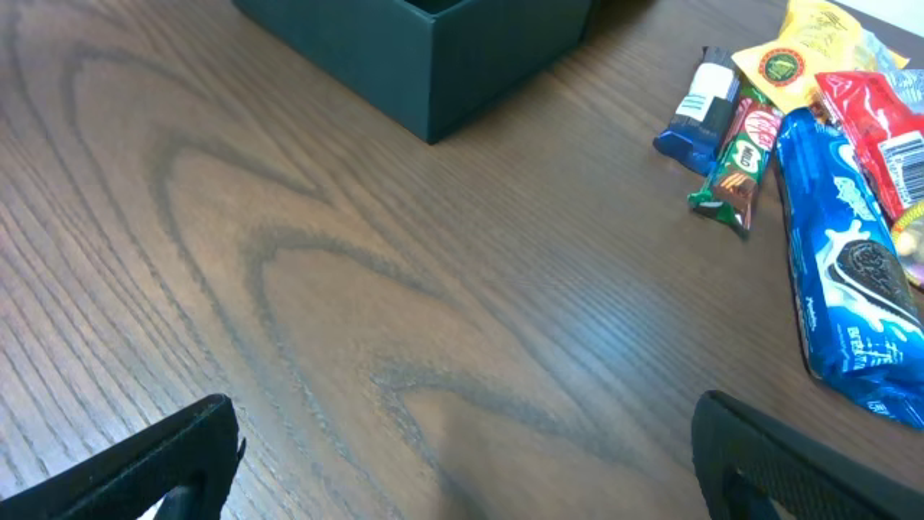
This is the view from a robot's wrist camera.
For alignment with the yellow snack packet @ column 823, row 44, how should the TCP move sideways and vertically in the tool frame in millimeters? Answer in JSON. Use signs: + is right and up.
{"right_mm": 263, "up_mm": 73}
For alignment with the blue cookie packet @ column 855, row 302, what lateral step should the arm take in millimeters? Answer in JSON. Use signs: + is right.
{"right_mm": 175}
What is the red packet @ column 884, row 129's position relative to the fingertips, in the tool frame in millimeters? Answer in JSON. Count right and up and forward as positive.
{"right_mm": 263, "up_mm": 24, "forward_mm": 226}
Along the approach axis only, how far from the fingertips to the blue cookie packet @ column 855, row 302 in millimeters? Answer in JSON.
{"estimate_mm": 108}
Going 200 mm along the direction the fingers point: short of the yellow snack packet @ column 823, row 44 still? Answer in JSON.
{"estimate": true}
